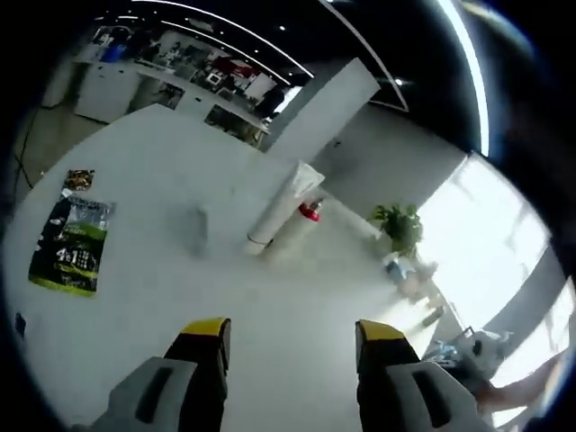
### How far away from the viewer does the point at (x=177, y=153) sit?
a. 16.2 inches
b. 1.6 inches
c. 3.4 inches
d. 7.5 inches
a. 16.2 inches

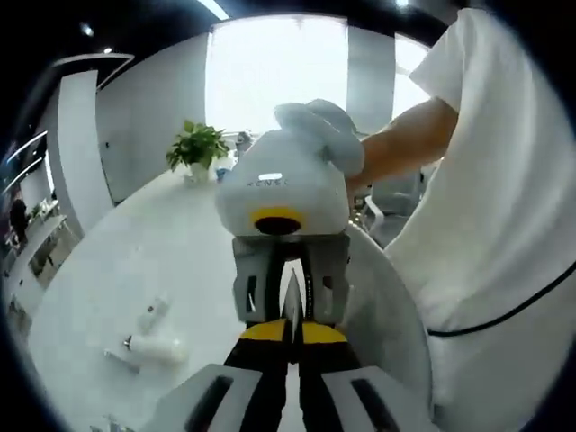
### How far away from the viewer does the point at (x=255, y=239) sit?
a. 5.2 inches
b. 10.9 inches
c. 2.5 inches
a. 5.2 inches

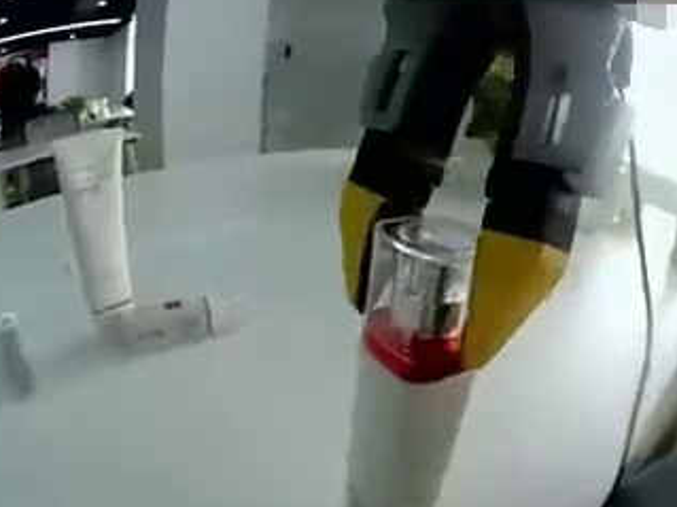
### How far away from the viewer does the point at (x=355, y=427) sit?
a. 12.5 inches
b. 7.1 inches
b. 7.1 inches

